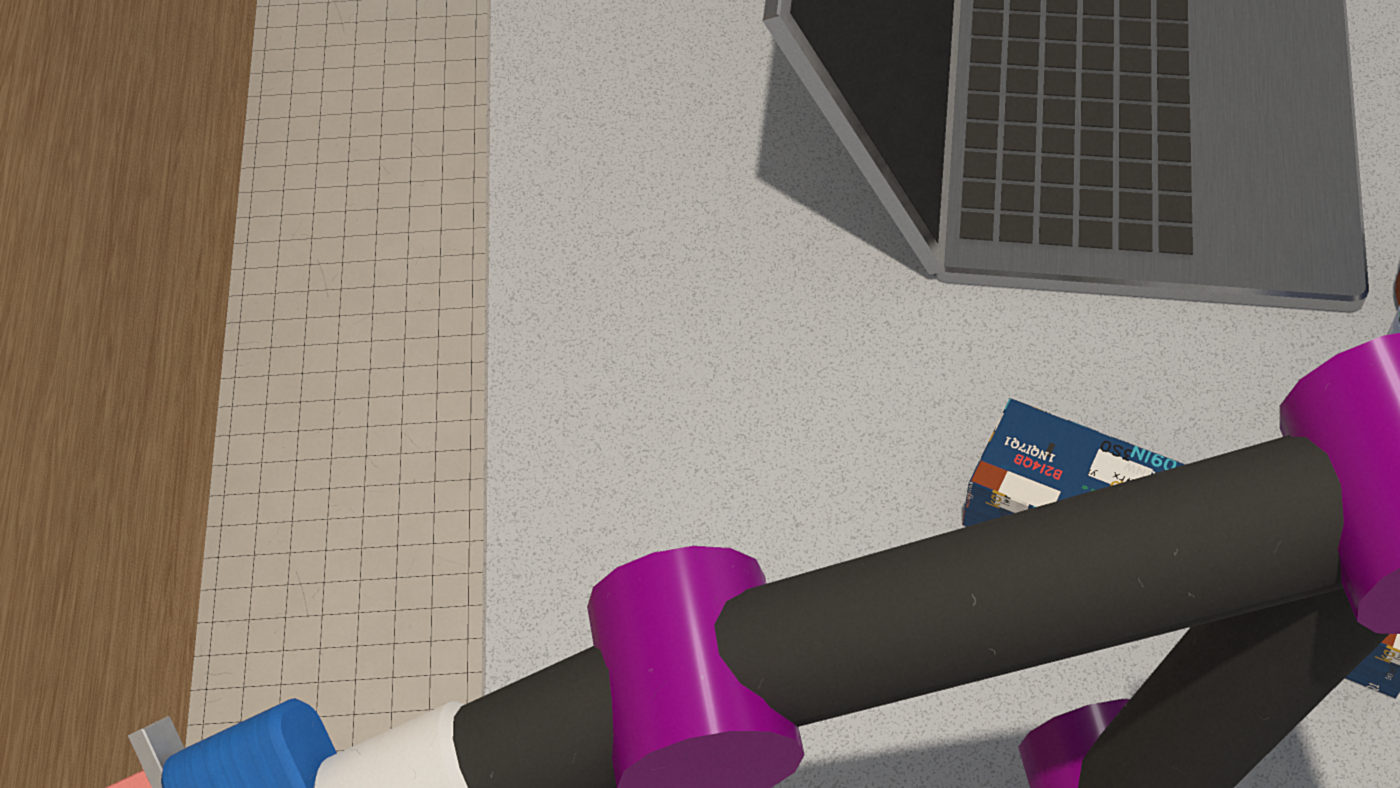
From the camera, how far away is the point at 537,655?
2.798 feet

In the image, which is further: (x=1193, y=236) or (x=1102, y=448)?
(x=1193, y=236)

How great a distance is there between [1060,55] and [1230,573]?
0.553 metres

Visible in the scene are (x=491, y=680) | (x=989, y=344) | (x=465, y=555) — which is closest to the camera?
(x=491, y=680)

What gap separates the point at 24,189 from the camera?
1.274 m

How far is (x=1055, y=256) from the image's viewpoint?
943mm

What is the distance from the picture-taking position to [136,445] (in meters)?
1.486

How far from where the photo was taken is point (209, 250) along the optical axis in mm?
1747

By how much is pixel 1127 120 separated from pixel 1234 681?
477 mm

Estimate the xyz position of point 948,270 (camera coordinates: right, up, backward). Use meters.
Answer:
(0.119, 0.059, -0.943)

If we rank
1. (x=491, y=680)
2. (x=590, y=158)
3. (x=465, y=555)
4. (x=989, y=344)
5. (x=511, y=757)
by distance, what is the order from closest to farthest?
1. (x=511, y=757)
2. (x=491, y=680)
3. (x=989, y=344)
4. (x=590, y=158)
5. (x=465, y=555)

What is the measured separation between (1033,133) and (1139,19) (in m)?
0.098

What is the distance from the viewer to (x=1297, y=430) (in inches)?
20.18

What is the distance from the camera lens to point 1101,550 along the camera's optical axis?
51.6 cm

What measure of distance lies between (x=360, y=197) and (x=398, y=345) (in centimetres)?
17.8

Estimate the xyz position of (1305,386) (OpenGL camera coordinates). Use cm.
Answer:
(15.7, 0.2, -50.9)

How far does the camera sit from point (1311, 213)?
0.951 meters

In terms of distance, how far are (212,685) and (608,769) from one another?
3.603ft

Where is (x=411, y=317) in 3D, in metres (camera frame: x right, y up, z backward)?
(-0.262, 0.069, -1.787)

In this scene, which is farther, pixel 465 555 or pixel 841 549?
pixel 465 555

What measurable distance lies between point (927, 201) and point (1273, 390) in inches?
7.20

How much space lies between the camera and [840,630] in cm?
54.2
